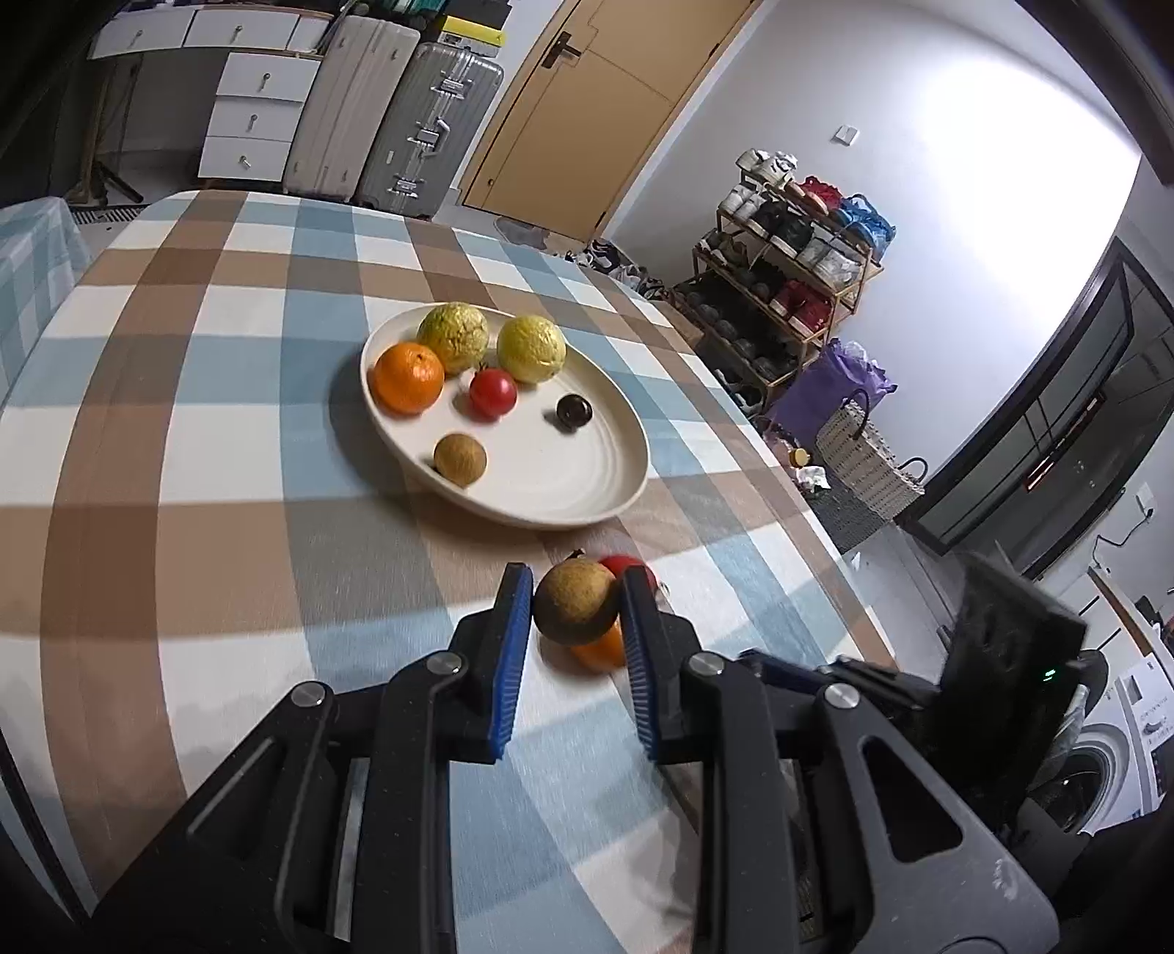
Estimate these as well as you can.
Considering only the small brown round fruit at (575, 602) and the tomato at (491, 392), is the tomato at (491, 392) in the background or the foreground?
Options: the foreground | the background
Answer: the background
If the shoe rack at (792, 271) were pushed directly away from the centre of the photo, which way would it move in the image, left or right?
Options: right | left
Answer: right
Towing the small brown round fruit at (575, 602) and the dark cherry at (572, 409) away from the lens together, is the small brown round fruit at (575, 602) the trailing one?
Options: yes | no
Answer: yes
Which side edge, right or left, would the shoe rack at (792, 271) leave the frame through if it took the shortest horizontal path out?
Options: right | left
Answer: right
